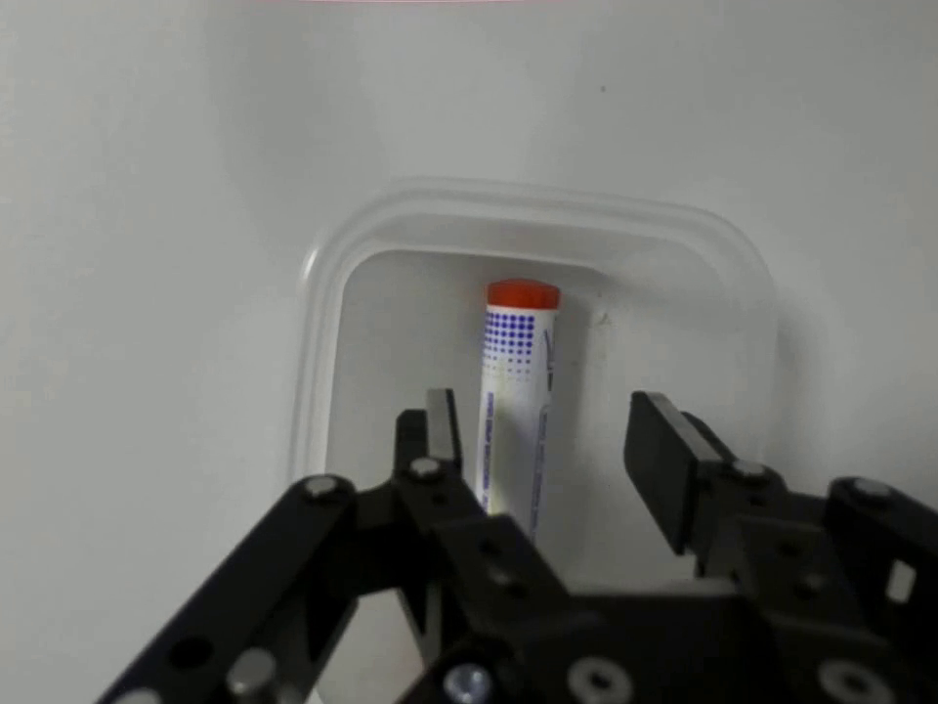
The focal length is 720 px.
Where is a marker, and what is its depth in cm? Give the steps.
Pixel: (518, 390)
Opposite edges: (480, 406), (548, 410)
Apparent size = √((548 − 480)² + (410 − 406)²) = 68 px
Real size ≈ 1.9 cm
Distance = focal length × real size / apparent size = 720 × 1.9 / 68 = 20.1 cm
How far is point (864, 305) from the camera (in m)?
0.23
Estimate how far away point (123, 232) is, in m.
0.18
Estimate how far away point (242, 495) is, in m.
0.20
